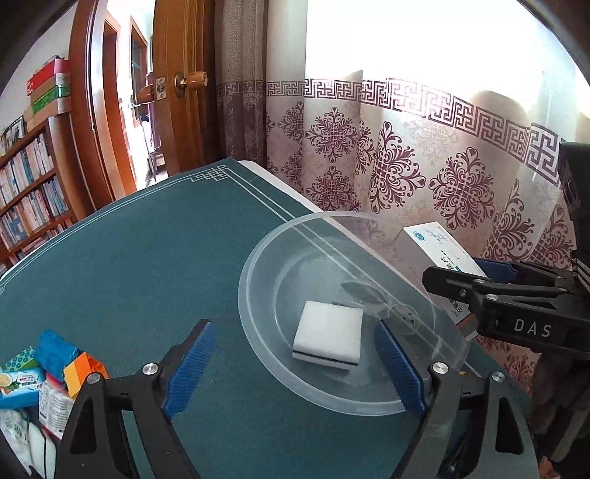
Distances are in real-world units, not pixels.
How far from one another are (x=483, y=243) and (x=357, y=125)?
385mm

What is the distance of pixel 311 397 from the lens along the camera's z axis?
0.412 ft

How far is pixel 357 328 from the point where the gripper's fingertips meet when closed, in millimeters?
63

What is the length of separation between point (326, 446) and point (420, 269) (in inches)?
5.87

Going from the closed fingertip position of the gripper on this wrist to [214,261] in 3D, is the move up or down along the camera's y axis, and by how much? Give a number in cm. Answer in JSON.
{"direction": "up", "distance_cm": 3.2}

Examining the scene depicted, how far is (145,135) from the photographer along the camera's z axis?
2.04m

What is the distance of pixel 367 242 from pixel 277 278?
0.13m

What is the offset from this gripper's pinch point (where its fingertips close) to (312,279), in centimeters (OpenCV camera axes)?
(1.6, -1.3, 10.7)

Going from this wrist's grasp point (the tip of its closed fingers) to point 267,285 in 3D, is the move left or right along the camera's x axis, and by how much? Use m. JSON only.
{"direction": "left", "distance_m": 0.027}

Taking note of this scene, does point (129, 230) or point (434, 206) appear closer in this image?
point (129, 230)

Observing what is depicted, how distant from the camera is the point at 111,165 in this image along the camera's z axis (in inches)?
36.64

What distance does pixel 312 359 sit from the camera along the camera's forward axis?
165 millimetres

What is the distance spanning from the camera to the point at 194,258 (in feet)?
0.84

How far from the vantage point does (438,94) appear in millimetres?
193

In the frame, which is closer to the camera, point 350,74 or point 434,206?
point 434,206

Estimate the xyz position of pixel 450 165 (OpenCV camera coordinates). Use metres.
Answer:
(0.234, -0.143, 0.267)

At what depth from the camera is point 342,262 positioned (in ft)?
0.84

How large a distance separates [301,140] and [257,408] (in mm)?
715

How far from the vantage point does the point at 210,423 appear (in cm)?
13.1

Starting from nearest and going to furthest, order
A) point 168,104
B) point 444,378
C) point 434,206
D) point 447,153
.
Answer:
1. point 444,378
2. point 447,153
3. point 434,206
4. point 168,104

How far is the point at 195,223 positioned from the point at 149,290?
0.12 meters

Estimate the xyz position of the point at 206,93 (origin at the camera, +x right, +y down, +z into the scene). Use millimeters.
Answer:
(-324, -594, 609)

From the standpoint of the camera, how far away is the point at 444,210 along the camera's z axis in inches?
12.66

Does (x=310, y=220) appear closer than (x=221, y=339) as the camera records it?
No

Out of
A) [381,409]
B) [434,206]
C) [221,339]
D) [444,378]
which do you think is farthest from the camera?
[434,206]

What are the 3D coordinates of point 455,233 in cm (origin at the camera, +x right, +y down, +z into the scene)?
(27.8, -4.5, 32.6)

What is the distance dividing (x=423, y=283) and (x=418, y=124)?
228 mm
